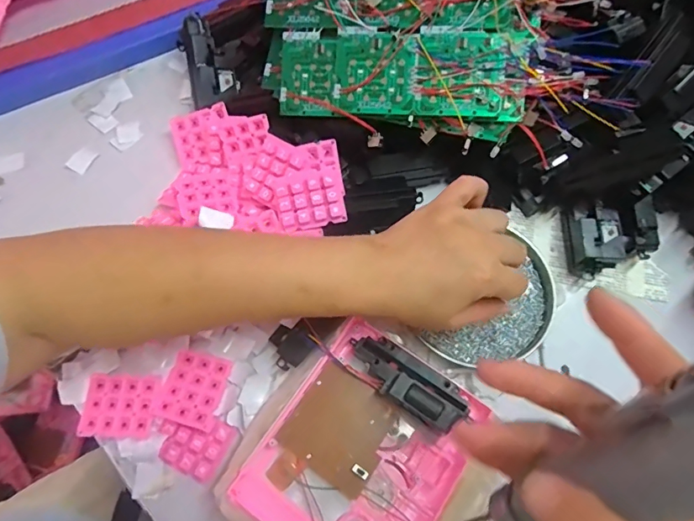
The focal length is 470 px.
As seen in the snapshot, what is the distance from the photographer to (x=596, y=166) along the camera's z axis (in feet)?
1.36

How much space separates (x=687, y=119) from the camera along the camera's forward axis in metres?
0.42

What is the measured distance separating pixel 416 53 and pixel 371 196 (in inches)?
5.07

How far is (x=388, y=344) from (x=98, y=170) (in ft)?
1.13

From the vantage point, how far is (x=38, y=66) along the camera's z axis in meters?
0.49

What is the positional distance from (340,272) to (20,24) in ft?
1.61

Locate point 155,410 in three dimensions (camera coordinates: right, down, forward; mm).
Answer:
(-156, 122, 384)

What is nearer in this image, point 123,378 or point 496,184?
point 123,378

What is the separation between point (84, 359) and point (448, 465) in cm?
31.5

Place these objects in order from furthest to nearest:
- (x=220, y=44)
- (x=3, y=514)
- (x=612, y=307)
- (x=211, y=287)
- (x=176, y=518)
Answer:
(x=220, y=44)
(x=3, y=514)
(x=176, y=518)
(x=211, y=287)
(x=612, y=307)

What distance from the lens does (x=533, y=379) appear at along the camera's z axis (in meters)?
0.21

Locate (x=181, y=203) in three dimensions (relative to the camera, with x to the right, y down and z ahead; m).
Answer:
(-0.150, -0.051, 0.427)

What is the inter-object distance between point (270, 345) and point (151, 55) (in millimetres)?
357

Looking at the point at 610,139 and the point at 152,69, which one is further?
the point at 152,69

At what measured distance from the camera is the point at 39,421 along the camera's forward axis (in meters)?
1.00

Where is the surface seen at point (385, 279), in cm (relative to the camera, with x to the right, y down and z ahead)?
(2.5, 1.3, 31.4)

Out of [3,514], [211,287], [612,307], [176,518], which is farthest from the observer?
[3,514]

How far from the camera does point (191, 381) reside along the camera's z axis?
399mm

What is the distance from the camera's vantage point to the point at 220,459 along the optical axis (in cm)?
38.2

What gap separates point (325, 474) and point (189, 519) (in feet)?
0.39

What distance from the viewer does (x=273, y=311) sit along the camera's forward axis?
31.0 cm

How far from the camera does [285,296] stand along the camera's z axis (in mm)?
306

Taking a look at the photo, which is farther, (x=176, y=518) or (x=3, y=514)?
(x=3, y=514)
